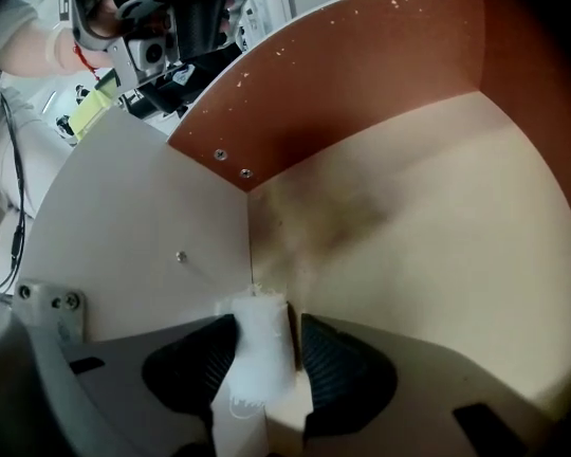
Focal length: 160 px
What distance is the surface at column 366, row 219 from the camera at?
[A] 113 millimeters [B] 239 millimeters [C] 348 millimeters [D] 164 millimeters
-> A
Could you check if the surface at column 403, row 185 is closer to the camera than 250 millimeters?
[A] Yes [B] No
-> A
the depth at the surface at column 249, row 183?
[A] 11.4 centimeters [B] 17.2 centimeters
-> B
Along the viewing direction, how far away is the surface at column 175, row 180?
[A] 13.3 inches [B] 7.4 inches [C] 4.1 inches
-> C
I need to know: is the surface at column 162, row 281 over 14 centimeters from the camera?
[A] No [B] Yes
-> A
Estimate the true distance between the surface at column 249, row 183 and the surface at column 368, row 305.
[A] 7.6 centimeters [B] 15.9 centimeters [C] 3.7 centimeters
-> B
